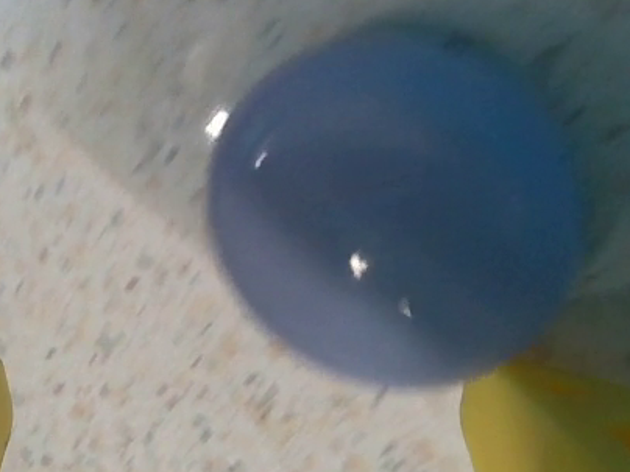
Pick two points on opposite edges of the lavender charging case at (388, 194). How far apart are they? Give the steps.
True size ~ 5.0 cm
Edges: (300, 58), (498, 364)
Apparent size = sqrt((498 - 300)**2 + (364 - 58)**2) = 364 px
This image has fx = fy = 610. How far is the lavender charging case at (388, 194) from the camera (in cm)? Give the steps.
Depth = focal length * true size / apparent size = 610 * 5.0 / 364 = 8.4 cm
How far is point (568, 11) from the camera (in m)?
0.076
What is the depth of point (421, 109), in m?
0.076
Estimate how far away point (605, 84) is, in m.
0.076
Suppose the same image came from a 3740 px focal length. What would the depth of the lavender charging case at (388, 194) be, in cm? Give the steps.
Depth = focal length * true size / apparent size = 3740 * 5.0 / 364 = 51.4 cm
